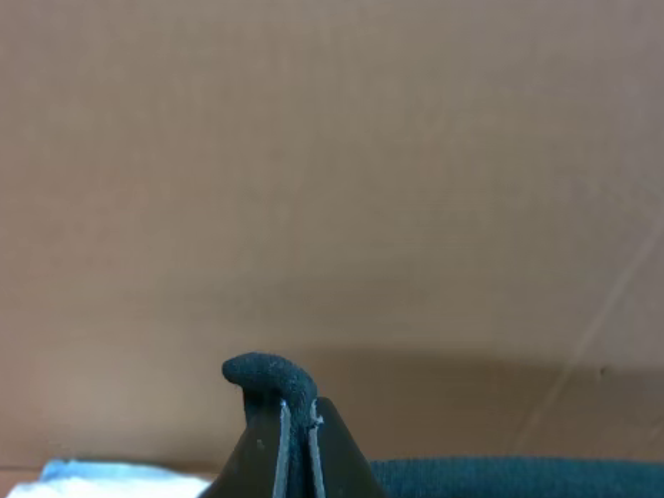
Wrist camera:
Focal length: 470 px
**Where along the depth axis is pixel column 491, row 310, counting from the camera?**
About 39.3 cm.

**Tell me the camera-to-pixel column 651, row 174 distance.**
The depth is 30.9 cm.

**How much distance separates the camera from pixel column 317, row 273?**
Looks like 35.9 cm.

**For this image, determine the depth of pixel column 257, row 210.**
I'd estimate 31.8 cm.

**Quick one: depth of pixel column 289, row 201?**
Close to 31.5 cm.

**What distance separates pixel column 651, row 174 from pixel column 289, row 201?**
About 23.5 cm.

